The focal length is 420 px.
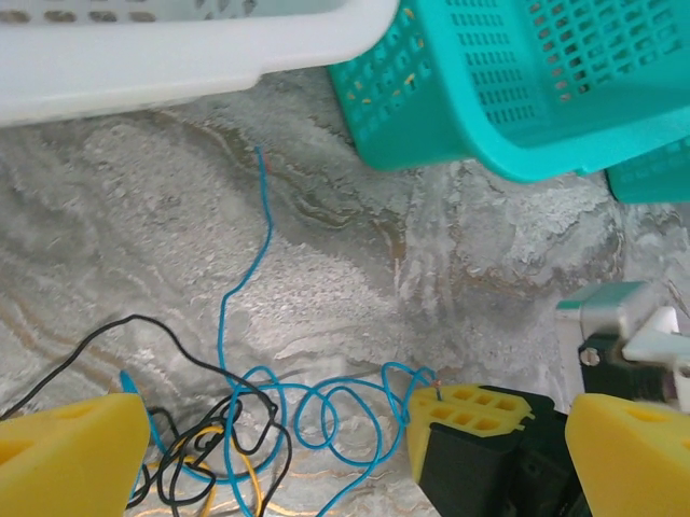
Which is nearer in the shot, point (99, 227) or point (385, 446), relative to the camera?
point (99, 227)

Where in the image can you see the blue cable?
(221, 334)

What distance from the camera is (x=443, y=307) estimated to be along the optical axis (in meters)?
0.257

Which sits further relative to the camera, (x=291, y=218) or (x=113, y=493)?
(x=291, y=218)

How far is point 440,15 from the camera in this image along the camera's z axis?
13.8 centimetres

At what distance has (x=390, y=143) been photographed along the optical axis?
0.678 feet

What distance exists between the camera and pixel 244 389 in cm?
18.9

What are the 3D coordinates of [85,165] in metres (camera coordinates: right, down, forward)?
(-0.109, -0.039, 0.172)

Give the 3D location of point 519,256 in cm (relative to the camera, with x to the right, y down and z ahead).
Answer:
(12.0, -0.2, 30.0)

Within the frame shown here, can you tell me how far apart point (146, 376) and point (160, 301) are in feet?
0.102

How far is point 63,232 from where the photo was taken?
0.541 feet

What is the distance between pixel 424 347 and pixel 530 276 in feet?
0.368

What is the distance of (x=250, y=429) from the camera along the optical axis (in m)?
0.189

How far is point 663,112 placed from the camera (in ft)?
0.727

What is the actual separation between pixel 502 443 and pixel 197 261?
0.150 metres

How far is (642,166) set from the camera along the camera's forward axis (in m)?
0.343

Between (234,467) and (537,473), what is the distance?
0.406 feet

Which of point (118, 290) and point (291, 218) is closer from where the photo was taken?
point (118, 290)
